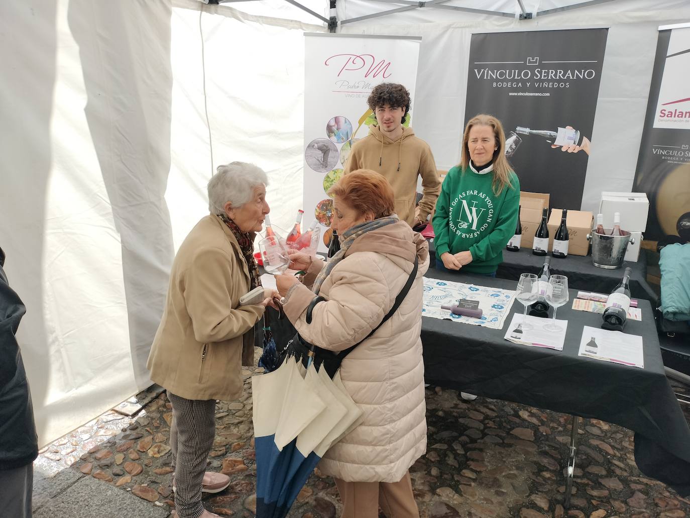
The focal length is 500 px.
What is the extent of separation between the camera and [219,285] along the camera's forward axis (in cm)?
178

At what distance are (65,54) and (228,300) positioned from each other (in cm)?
178

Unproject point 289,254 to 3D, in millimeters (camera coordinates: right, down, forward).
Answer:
(-233, -17, 2084)

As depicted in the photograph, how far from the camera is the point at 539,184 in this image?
4469mm

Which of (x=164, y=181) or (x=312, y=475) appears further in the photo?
(x=164, y=181)

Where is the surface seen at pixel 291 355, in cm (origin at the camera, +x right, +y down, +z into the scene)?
(-20, 35, 180)

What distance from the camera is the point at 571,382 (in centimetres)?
192

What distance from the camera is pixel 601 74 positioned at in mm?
4215

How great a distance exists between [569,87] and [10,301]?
435 centimetres

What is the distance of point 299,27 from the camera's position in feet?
15.9

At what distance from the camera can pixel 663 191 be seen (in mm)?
3955

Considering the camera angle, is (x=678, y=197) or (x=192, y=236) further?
(x=678, y=197)

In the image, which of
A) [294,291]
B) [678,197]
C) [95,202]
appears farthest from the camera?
[678,197]

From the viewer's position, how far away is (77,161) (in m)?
2.72

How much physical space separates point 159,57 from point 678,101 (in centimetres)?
379

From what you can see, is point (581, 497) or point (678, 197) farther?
point (678, 197)

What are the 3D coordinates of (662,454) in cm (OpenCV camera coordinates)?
(118, 73, 185)

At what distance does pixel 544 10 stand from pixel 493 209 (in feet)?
8.45

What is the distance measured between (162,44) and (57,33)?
0.75 metres

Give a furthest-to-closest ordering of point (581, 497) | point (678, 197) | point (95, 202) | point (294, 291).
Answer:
1. point (678, 197)
2. point (95, 202)
3. point (581, 497)
4. point (294, 291)

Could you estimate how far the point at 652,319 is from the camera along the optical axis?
2225 mm

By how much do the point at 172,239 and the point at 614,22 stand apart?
3.95 m

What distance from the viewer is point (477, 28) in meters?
4.55
